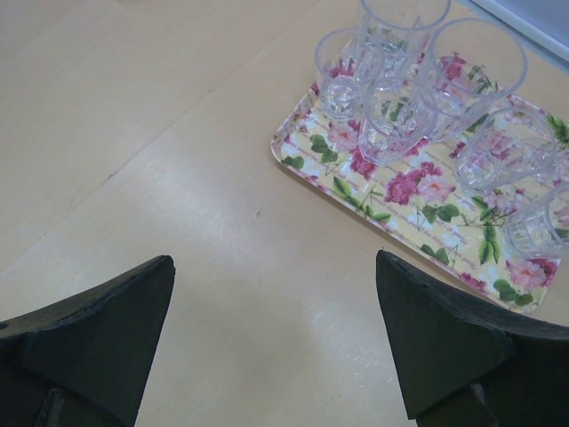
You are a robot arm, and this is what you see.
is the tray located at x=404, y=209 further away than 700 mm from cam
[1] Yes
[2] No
2
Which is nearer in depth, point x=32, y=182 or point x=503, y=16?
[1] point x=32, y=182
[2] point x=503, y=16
1
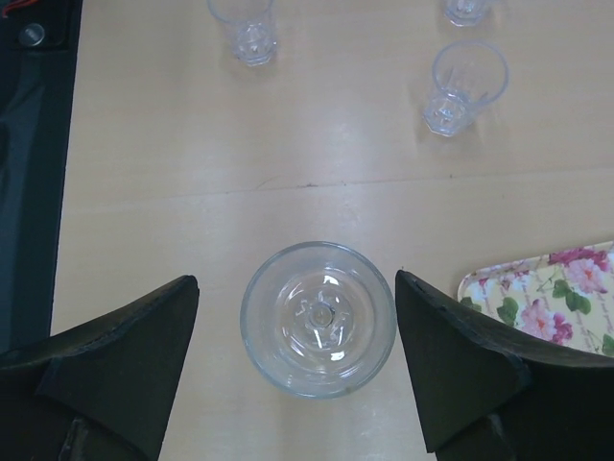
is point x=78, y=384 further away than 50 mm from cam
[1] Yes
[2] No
1
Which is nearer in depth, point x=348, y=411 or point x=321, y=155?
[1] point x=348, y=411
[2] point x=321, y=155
1
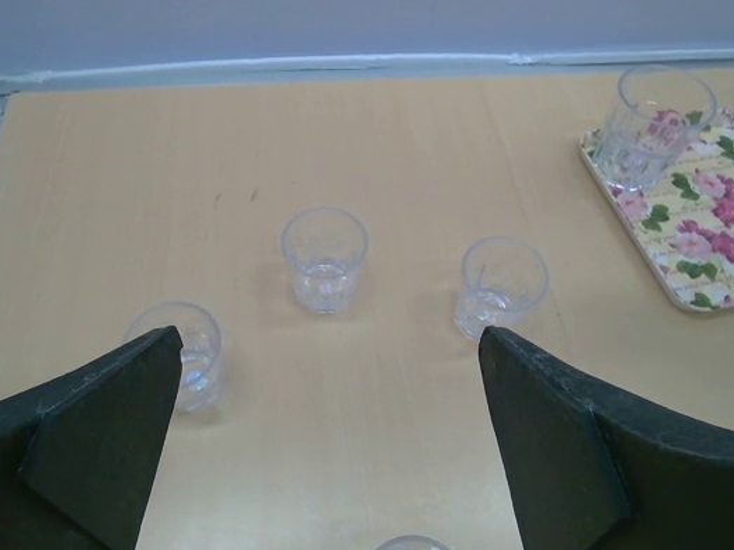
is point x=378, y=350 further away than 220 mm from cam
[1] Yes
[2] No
1
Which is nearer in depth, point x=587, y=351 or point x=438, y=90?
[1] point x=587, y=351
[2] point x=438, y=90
1
